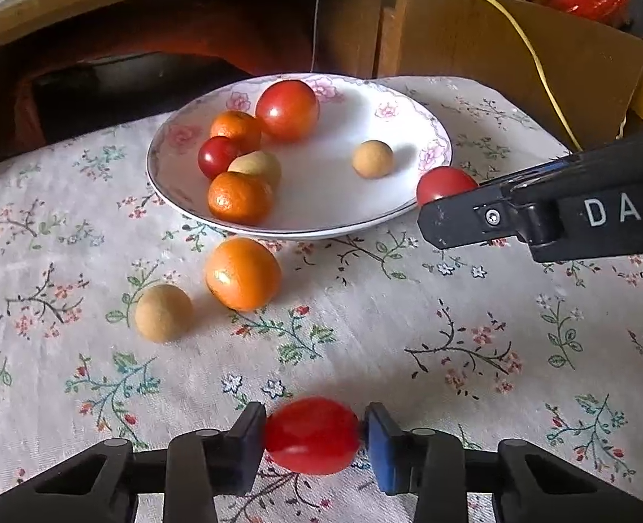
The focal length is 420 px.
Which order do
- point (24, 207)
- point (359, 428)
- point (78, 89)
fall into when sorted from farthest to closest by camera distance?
point (78, 89)
point (24, 207)
point (359, 428)

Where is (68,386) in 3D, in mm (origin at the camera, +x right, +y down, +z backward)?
(-116, 53, -161)

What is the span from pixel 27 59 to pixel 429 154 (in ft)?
1.319

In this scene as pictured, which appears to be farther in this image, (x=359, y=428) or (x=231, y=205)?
(x=231, y=205)

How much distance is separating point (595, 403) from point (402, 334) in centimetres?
10.3

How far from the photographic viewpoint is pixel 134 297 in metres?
0.199

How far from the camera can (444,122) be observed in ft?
1.053

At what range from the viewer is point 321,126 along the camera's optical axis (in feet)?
0.968

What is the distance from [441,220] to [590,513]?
4.39 inches

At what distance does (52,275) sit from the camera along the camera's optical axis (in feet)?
0.675

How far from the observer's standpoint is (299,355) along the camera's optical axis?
0.595 feet

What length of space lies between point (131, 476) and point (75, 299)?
0.491 feet

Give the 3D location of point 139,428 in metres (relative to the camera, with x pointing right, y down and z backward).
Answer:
(-0.075, 0.067, -0.152)

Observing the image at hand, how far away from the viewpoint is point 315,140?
0.933 ft

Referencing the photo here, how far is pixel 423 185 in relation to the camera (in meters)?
0.163

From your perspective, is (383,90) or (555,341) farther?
(383,90)

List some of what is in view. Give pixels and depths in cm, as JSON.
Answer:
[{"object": "cloth", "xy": [461, 326], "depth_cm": 19.3}, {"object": "oval tomato", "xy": [312, 435], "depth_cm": 12.6}, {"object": "round tomato", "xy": [443, 184], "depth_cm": 15.7}, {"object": "tan fruit", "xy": [163, 312], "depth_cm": 17.1}, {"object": "plate", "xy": [432, 130], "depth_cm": 25.6}]

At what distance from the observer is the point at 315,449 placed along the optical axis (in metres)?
0.125
